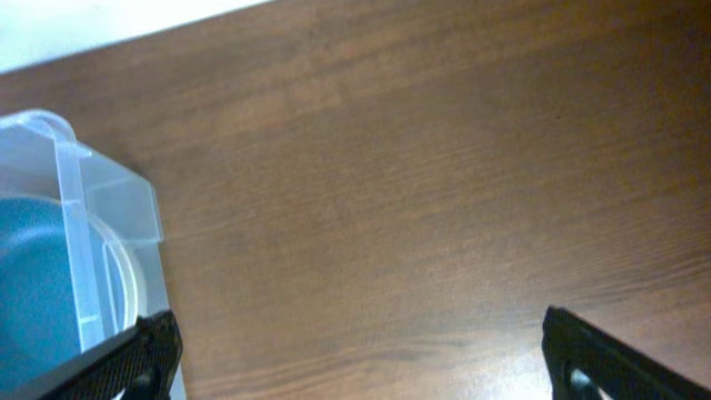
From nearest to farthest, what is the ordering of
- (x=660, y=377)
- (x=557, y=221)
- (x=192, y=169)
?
(x=660, y=377)
(x=557, y=221)
(x=192, y=169)

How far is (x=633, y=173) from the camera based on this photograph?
1.209 ft

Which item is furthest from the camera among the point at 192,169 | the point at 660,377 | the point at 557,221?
the point at 192,169

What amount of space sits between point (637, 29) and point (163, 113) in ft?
1.750

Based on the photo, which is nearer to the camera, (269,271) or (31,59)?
(269,271)

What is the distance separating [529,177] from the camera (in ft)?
1.222

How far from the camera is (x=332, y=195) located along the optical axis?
37.8cm

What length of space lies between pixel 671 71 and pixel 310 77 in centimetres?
39.0

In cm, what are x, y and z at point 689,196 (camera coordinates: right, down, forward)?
(34.2, -0.2, 36.2)

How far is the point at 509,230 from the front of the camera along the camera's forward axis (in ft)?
1.197

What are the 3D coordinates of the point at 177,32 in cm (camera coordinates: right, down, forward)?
(-20.4, -19.3, 41.7)

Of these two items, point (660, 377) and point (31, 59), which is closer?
point (660, 377)

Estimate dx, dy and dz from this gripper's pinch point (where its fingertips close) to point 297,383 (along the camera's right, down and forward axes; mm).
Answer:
(-54, 146, 255)

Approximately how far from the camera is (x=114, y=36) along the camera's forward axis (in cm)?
41.0

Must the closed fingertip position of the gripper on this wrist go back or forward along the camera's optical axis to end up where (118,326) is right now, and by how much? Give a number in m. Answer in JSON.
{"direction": "forward", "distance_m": 0.193}

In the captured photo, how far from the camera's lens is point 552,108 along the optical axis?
1.257ft

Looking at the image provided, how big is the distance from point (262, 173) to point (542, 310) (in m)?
0.315

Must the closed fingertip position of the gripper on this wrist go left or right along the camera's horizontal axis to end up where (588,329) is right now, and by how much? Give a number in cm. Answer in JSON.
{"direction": "right", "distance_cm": 5.1}

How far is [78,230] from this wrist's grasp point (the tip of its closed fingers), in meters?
0.238

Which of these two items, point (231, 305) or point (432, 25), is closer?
point (231, 305)

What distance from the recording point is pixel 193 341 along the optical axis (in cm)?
36.0

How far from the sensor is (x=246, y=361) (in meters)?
0.355

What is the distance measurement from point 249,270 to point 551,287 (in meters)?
0.303

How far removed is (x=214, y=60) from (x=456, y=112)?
0.277m

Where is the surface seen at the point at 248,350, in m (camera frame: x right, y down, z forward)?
(-0.103, 0.151, 0.357)

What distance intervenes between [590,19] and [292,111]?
13.67 inches

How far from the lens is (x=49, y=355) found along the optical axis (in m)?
0.332
